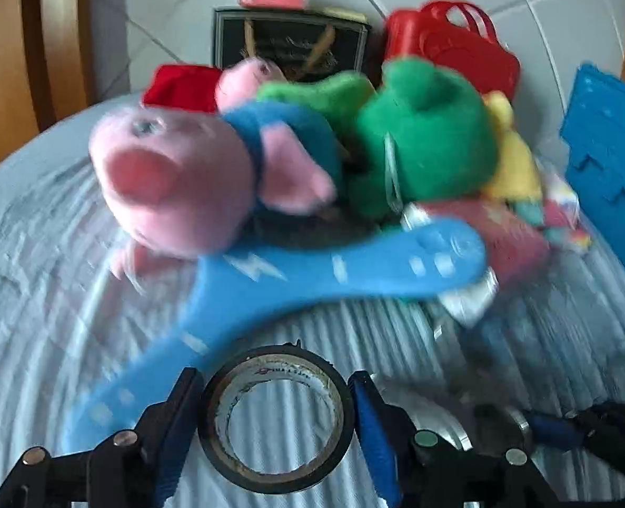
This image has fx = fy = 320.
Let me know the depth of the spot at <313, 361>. That's 11.2 cm.
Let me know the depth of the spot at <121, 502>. That's 4.3 cm.
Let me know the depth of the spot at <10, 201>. That's 24.4 cm.
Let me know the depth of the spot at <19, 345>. That's 13.7 cm.
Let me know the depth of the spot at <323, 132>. That's 21.9 cm.
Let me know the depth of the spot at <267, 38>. That's 47.2 cm.
